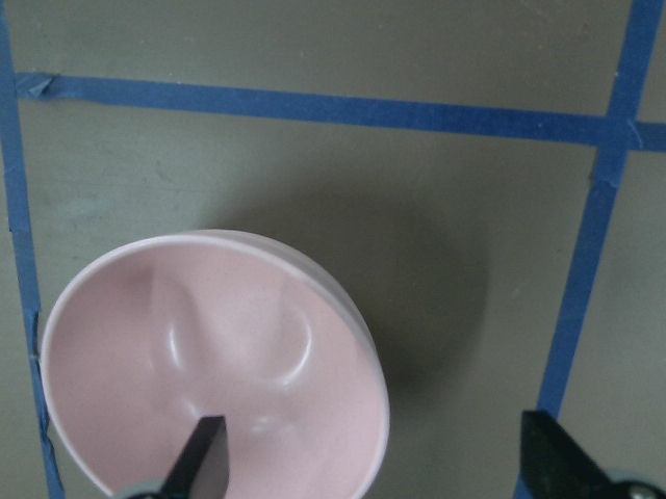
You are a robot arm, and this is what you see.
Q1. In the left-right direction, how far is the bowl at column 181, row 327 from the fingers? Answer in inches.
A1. Close to 3.2 in to the left.

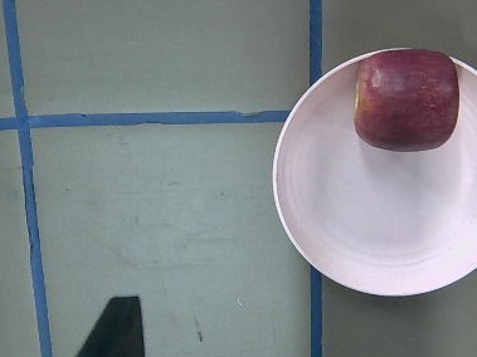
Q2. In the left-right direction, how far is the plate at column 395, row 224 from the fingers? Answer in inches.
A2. Close to 3.2 in to the right.

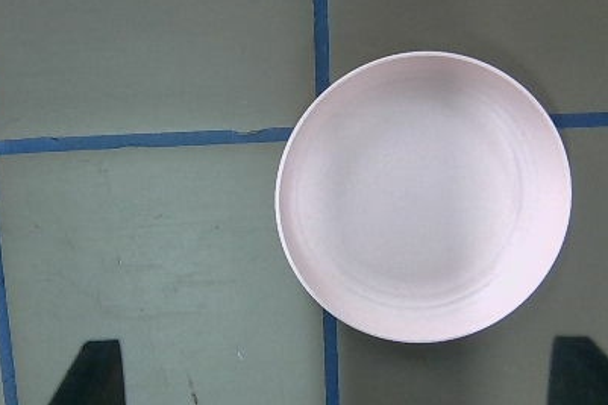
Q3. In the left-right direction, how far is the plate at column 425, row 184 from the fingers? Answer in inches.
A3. Close to 3.2 in to the right.

